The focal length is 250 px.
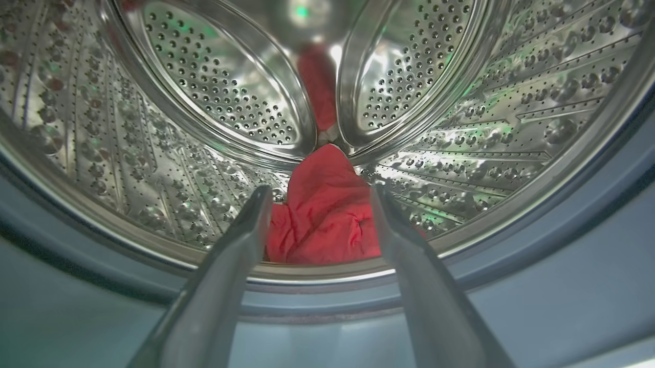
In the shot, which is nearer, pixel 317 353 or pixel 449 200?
pixel 317 353

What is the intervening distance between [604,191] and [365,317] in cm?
16.9

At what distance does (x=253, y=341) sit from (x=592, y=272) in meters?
0.20

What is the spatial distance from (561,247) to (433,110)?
0.30 meters

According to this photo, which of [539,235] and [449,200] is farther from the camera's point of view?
[449,200]

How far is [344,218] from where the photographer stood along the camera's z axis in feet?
0.93

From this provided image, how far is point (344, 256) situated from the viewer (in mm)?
262

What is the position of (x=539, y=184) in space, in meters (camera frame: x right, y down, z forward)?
(0.147, 0.006, 0.170)

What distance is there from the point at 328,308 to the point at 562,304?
0.486 feet

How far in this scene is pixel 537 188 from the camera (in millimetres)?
171

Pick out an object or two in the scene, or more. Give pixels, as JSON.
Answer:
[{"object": "red garment", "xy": [322, 220]}]

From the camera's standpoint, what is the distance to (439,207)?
1.009 feet

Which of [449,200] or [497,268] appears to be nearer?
[497,268]

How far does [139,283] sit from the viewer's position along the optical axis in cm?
15.4

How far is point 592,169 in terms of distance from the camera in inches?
5.53

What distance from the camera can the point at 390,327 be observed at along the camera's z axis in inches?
7.03

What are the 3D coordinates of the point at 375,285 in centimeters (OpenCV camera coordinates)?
(4.0, 9.0, 20.8)

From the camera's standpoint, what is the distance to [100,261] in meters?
0.14
